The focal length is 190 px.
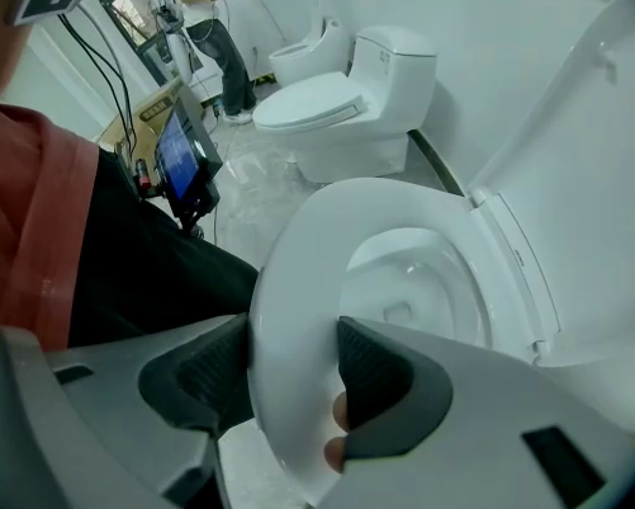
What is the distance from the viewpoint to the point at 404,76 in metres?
0.416

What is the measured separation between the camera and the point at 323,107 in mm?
531

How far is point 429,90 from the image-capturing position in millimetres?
462

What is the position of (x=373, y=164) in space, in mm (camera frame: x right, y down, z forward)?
(272, -418, 831)

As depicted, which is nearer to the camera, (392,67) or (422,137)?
(392,67)

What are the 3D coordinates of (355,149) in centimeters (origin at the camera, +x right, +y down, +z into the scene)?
(17.2, -44.7, 74.2)

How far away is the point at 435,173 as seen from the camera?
87.0cm

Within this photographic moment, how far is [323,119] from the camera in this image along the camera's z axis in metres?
0.548

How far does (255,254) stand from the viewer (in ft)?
2.816

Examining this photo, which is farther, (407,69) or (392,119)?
(392,119)

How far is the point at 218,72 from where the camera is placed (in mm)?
1267

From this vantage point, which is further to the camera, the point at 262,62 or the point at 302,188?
the point at 262,62

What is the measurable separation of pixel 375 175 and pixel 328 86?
18.86 inches

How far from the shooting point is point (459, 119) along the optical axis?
0.556 metres

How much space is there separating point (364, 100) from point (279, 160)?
0.646 metres

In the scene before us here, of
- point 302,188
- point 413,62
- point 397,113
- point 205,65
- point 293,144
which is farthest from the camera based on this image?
point 205,65

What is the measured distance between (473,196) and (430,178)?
64.0 cm

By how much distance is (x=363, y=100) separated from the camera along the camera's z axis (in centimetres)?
53.7

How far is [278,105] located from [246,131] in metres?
0.814

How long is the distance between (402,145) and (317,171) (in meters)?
0.418

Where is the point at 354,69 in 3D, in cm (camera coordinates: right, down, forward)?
(18.6, -79.9, 60.7)

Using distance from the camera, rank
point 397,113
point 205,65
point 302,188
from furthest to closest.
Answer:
point 205,65 > point 302,188 > point 397,113

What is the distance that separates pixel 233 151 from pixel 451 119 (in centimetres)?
130.2
